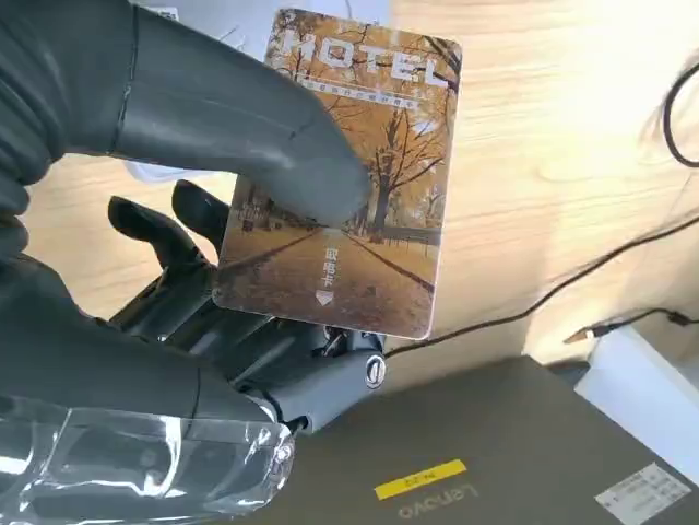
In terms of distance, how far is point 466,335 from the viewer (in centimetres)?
46.0

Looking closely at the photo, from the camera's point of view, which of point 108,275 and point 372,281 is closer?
point 372,281

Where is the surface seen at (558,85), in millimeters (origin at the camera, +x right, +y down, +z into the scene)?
(133, -112, 298)

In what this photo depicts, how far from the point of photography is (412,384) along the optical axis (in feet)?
1.60

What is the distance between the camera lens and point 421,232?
0.400 ft

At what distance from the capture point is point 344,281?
12.0 cm

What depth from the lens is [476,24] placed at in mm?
254

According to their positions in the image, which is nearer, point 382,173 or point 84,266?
point 382,173

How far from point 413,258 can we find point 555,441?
0.34m

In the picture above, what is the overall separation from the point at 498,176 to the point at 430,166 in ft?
0.75

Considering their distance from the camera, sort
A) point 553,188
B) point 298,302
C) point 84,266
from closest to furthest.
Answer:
1. point 298,302
2. point 84,266
3. point 553,188

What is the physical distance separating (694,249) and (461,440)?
338 mm

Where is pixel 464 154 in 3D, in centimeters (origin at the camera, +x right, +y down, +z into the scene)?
(7.6, -7.1, 31.1)

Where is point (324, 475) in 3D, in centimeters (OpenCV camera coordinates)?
(-2.0, 17.3, 38.2)

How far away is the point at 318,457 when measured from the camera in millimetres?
400

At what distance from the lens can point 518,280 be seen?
0.43 meters

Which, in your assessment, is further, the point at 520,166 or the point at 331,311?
the point at 520,166

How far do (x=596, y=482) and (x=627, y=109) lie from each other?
272mm

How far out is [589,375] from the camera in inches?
23.35

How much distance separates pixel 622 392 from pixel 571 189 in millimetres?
312

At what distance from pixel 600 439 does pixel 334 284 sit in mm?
367

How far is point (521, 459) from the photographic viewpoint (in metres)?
0.38

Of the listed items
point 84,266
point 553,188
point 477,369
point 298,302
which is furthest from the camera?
point 477,369
